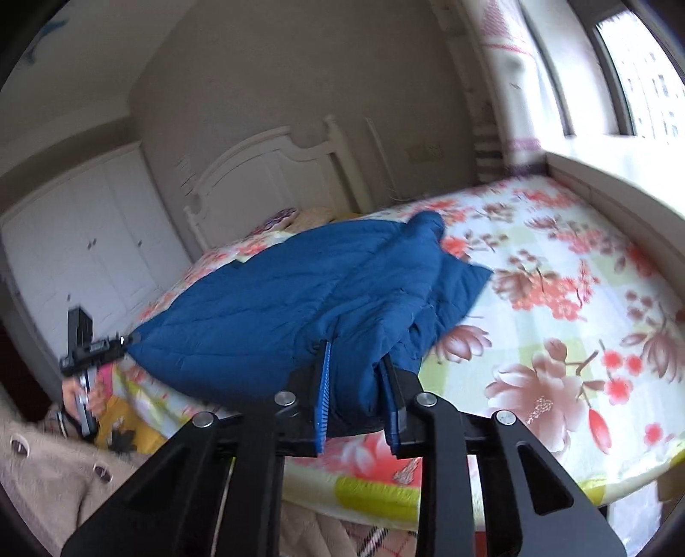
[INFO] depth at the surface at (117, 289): 1.53 m.
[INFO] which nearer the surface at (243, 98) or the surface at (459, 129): The surface at (459, 129).
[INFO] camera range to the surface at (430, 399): 0.08 m.
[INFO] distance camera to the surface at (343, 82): 1.06 m.
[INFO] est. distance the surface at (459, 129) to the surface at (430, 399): 1.30 m.
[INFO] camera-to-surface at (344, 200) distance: 1.40 m.
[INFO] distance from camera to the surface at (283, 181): 1.47 m.
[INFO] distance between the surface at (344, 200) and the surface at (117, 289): 1.88 m.
